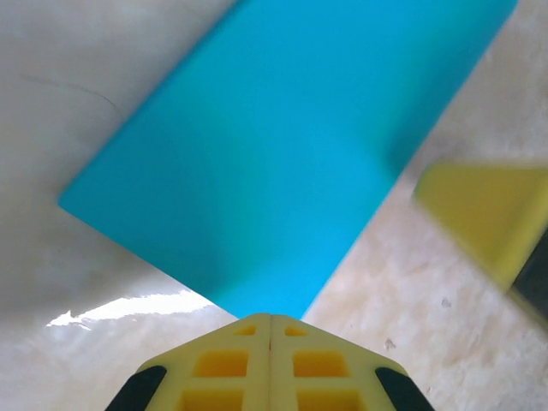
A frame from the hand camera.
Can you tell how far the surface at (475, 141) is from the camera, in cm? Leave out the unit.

18.5

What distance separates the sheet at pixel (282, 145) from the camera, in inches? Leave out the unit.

4.5

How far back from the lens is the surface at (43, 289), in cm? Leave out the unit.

9.1

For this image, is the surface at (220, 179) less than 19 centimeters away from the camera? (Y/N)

Y

